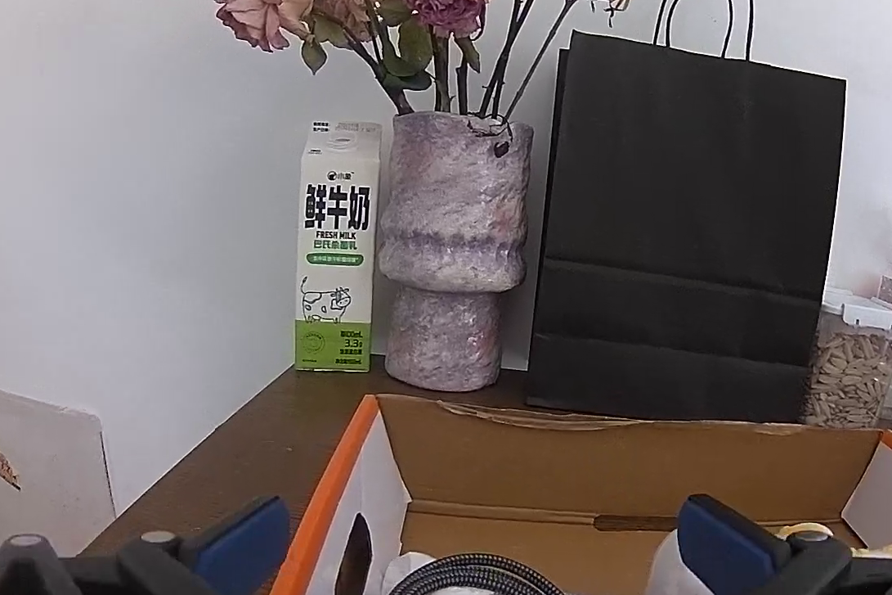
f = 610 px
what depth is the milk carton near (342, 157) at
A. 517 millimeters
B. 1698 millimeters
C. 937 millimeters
A.
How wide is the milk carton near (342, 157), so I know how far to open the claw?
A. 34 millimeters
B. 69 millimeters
B.
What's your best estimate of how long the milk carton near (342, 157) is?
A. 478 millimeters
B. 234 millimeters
B.
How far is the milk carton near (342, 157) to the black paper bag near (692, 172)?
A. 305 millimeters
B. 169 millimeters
A.
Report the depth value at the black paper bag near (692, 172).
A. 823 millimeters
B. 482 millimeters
B.
